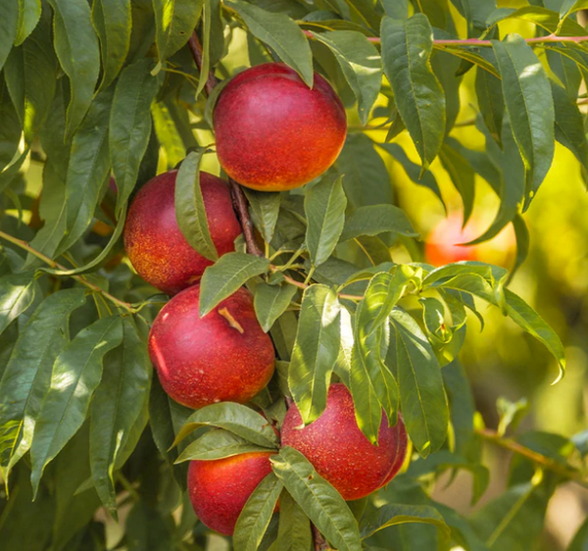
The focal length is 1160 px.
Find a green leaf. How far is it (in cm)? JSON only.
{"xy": [118, 408], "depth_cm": 63.2}
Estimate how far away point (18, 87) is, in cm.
62.9
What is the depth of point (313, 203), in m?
0.63
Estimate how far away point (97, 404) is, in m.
0.63
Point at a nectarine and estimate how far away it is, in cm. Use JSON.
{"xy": [277, 127], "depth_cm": 63.1}
